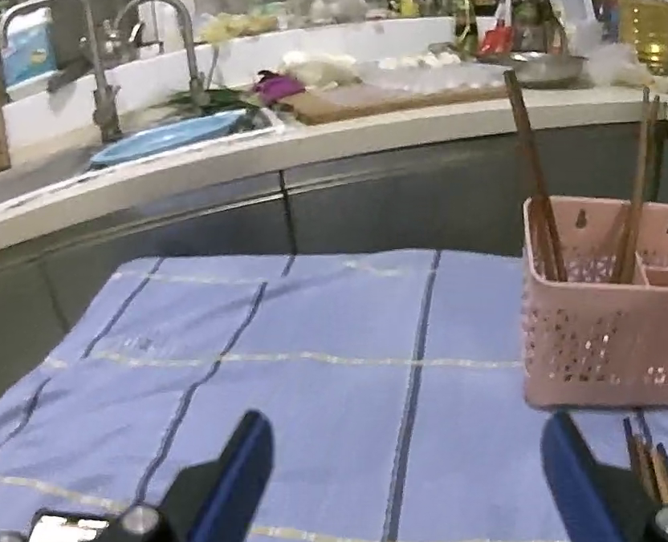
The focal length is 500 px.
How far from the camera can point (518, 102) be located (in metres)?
0.336

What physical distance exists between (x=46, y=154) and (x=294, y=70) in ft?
2.010

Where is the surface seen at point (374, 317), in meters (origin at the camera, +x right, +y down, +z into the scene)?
(0.035, 0.041, 0.428)

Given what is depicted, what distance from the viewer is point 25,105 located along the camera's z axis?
3.166 ft

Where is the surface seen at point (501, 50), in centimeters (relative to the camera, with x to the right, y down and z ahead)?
(38.4, -53.9, 106.2)

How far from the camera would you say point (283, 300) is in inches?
18.60

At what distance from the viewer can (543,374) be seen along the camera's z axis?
0.297m

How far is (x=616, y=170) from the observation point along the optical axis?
2.679 ft

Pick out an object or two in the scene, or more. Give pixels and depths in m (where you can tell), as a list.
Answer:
- loose chopsticks (651,472)
- blue checked cloth (317,504): 0.272 m
- kitchen counter (205,159): 0.642 m
- pink perforated basket (639,320): 0.257 m

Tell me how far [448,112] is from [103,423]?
24.36 inches

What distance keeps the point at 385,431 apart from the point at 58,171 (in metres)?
0.819

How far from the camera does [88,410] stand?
363mm

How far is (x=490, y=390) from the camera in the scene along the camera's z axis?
0.334 meters

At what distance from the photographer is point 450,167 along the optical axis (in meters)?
0.732

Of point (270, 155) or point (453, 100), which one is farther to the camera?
point (453, 100)

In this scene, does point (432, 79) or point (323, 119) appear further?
point (432, 79)

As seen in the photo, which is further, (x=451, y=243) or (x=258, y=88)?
(x=258, y=88)

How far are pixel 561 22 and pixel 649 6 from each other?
0.226 m
